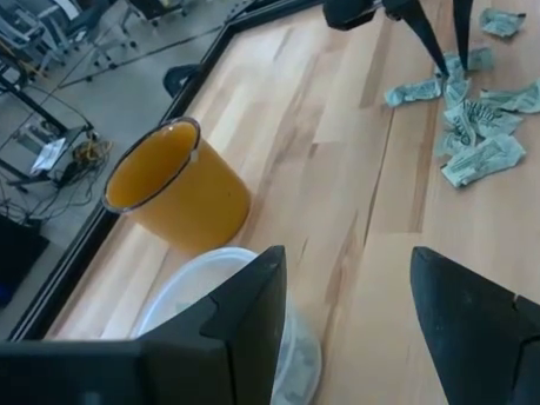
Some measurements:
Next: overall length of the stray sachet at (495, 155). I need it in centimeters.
roughly 5.9 cm
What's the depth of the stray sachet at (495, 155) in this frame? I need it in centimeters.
roughly 29.0 cm
